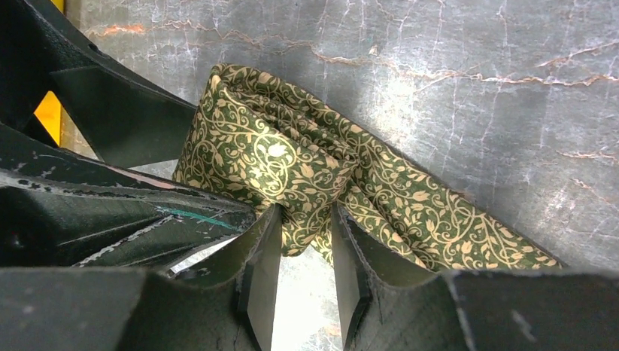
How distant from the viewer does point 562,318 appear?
31 mm

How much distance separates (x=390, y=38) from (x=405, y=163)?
57mm

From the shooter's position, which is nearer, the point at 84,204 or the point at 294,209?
the point at 84,204

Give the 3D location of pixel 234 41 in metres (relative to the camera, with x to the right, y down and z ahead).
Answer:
(-0.045, -0.080, 0.193)

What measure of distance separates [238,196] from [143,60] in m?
0.164

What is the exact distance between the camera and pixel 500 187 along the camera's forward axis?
0.133m

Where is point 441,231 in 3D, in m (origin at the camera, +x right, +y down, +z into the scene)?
(0.058, 0.025, 0.142)

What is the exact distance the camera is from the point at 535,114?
0.123m

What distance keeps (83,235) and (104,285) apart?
0.344 ft

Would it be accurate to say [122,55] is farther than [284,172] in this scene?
Yes

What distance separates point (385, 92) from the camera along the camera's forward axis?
0.498ft

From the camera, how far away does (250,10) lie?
0.183m

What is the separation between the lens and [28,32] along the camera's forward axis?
133mm

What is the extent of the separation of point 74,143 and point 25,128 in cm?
21.4

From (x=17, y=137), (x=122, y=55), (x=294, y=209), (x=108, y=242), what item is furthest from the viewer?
(x=122, y=55)

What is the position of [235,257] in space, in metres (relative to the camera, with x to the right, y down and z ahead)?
(-0.020, 0.022, 0.086)

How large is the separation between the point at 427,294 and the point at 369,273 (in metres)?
0.035

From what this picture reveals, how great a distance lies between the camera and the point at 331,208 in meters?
0.144

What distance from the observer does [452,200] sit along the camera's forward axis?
0.138m

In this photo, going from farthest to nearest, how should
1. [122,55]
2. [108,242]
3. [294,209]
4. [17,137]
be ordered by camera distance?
[122,55], [294,209], [108,242], [17,137]

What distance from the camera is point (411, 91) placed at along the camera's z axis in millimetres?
146

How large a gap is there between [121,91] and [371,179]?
0.128 meters
